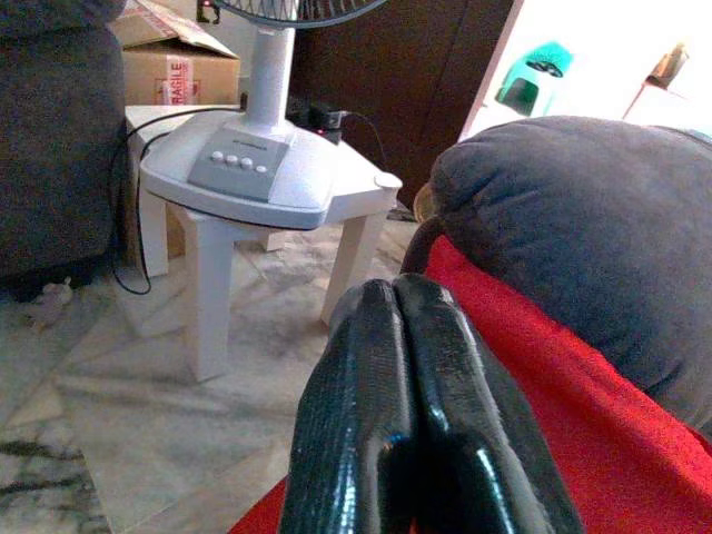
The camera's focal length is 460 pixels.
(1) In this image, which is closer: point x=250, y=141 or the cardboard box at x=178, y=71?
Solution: point x=250, y=141
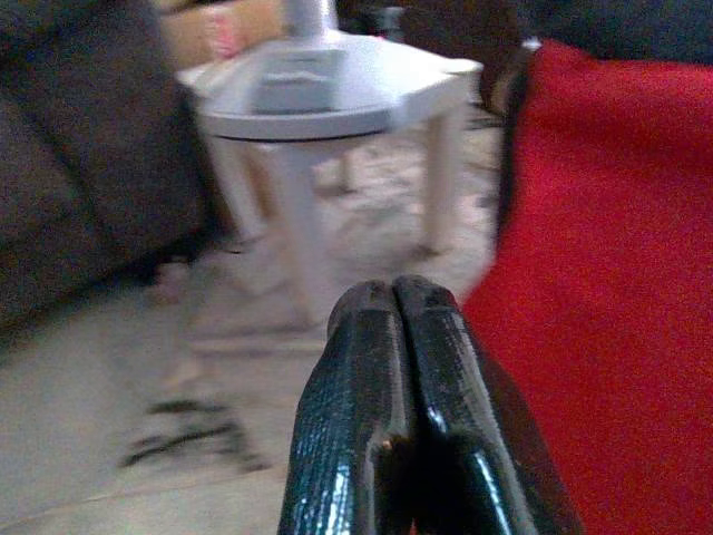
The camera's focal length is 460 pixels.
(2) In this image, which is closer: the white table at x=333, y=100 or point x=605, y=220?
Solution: point x=605, y=220
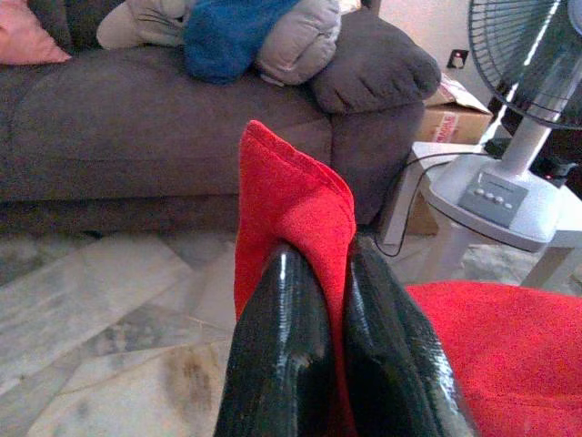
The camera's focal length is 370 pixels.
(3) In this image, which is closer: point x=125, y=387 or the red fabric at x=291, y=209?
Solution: red fabric at x=291, y=209
